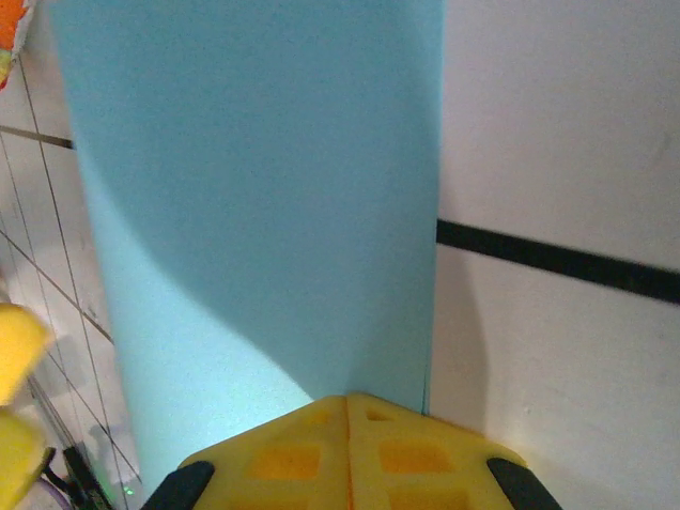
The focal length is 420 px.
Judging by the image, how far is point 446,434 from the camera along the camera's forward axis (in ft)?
0.229

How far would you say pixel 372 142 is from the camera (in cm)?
7.2

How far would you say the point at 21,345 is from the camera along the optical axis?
14.0 centimetres

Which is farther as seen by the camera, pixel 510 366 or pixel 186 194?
pixel 186 194

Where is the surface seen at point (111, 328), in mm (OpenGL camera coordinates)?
(-111, -36, -204)

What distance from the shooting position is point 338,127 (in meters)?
0.077

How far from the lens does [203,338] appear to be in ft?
0.449

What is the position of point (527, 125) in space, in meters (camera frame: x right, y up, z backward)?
(0.024, 0.016, -0.053)

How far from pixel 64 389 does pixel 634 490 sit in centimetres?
44.5

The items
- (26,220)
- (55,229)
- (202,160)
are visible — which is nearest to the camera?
(202,160)

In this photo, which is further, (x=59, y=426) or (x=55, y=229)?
(x=59, y=426)

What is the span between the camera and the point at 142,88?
0.121 metres

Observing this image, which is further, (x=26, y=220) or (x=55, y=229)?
(x=26, y=220)

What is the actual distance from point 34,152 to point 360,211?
23.4 centimetres

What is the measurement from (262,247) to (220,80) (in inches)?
1.54

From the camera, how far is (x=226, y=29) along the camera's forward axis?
0.294ft

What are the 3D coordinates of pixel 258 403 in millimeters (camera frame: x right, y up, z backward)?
(-24, -43, -122)

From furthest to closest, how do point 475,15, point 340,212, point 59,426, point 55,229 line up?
point 59,426, point 55,229, point 340,212, point 475,15

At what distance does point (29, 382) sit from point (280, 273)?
25.91 inches

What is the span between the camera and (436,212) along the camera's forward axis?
66 mm

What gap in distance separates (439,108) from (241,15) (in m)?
0.050

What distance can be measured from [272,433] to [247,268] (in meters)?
0.048

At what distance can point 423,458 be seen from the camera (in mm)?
70
